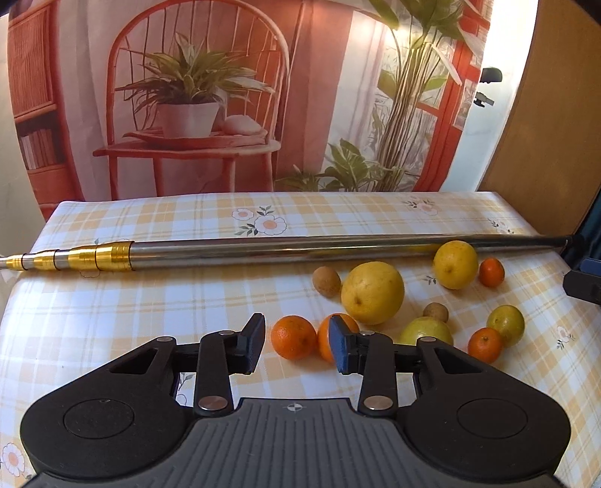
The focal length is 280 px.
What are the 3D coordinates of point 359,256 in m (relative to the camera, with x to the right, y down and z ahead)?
(0.069, 0.002, 0.299)

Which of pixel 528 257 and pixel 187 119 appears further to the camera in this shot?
pixel 187 119

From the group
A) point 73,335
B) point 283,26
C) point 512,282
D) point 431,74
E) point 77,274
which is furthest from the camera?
point 431,74

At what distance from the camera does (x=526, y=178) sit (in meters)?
0.498

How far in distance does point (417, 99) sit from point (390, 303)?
0.591m

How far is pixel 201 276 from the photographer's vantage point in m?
0.265

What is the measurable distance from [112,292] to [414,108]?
71.5cm

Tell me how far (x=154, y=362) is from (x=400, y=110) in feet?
2.333

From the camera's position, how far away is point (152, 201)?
35.8 centimetres

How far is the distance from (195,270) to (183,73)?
0.458 m

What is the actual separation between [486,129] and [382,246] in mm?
1005

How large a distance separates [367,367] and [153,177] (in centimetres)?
69.8

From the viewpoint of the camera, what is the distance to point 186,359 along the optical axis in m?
0.090

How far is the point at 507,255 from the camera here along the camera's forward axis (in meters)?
0.367

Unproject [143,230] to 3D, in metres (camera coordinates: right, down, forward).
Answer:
(-0.183, -0.029, 0.305)

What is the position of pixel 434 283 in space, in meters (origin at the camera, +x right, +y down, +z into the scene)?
(0.163, 0.034, 0.302)

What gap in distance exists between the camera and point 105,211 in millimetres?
326

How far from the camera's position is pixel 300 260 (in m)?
0.285

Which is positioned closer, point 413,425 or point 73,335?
point 413,425

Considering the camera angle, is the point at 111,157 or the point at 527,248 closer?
the point at 527,248

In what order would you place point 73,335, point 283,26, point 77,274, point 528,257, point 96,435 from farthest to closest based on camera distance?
point 283,26 → point 528,257 → point 77,274 → point 73,335 → point 96,435

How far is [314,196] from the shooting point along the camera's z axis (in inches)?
16.12

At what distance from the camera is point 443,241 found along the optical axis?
0.319m
